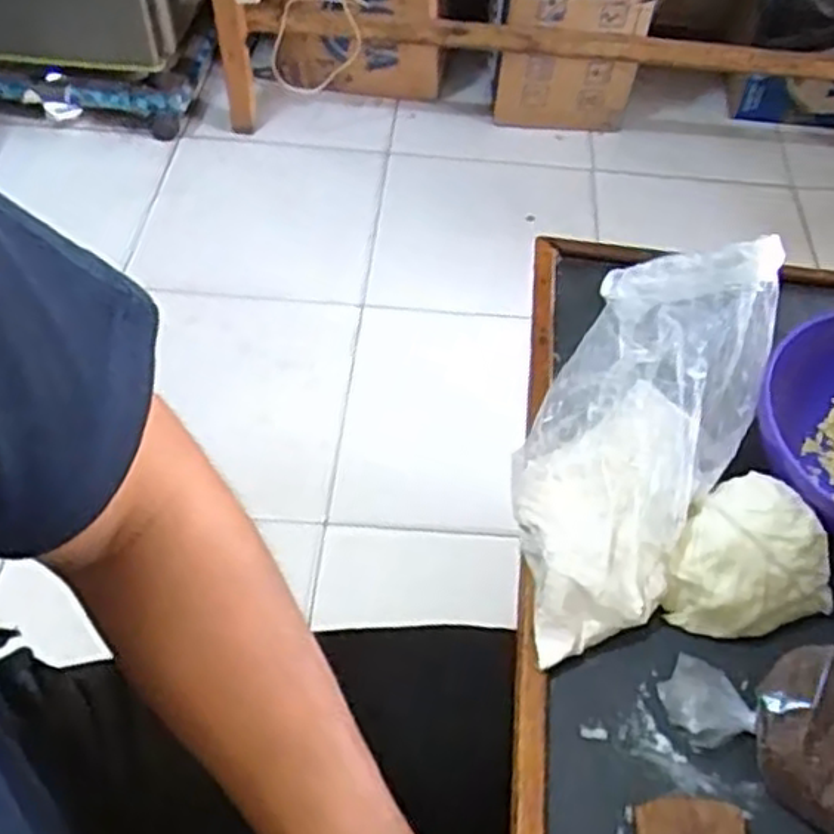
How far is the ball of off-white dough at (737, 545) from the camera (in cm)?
48.7
